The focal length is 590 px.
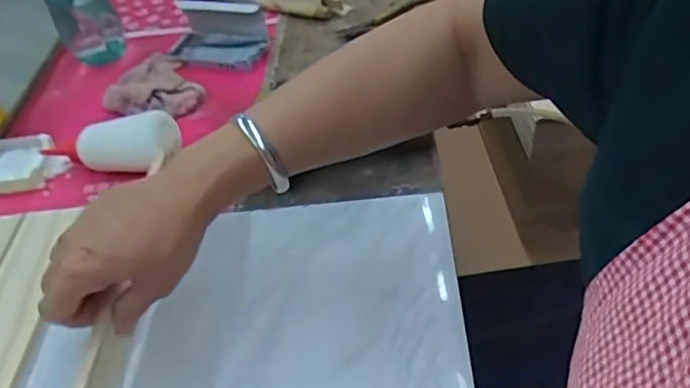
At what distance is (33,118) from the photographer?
2.610 feet

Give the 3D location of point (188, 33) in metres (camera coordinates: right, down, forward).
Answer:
(-0.225, -0.233, 0.881)

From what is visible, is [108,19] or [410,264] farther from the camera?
[108,19]

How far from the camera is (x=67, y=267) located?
0.40 metres

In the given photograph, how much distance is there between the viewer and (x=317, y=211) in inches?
22.64

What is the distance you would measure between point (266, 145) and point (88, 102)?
20.72 inches

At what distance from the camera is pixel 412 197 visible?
572 millimetres

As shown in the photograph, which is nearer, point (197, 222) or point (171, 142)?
point (197, 222)

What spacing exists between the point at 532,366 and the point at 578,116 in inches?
32.82

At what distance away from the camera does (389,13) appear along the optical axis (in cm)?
83.5

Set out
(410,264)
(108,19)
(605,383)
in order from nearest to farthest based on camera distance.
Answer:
(605,383) < (410,264) < (108,19)

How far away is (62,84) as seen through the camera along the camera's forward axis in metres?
0.83

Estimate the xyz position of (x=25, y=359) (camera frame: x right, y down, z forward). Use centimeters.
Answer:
(-23.9, 12.5, 47.7)

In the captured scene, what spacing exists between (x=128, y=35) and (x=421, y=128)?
2.148 feet

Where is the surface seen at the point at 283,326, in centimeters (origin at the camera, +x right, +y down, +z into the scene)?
(-4.9, 10.8, 49.3)

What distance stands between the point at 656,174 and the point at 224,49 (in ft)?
2.26

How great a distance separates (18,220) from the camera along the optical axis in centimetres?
61.2

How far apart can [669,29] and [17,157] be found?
2.365ft

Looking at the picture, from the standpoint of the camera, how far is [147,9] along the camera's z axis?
3.139ft

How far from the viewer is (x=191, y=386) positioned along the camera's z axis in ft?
1.49

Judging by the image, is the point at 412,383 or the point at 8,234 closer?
the point at 412,383

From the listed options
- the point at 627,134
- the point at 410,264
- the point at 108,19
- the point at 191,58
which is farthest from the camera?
the point at 108,19

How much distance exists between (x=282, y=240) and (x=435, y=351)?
0.18 m
